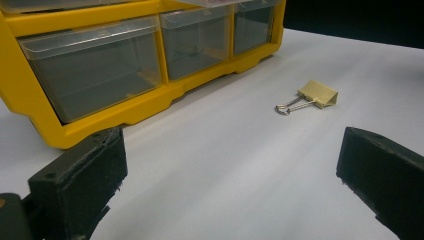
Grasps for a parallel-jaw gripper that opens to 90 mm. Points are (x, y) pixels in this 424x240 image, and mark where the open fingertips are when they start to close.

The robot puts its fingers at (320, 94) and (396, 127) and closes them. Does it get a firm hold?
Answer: No

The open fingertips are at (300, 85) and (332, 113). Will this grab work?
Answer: Yes

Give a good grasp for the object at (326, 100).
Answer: [[296, 85], [337, 112]]

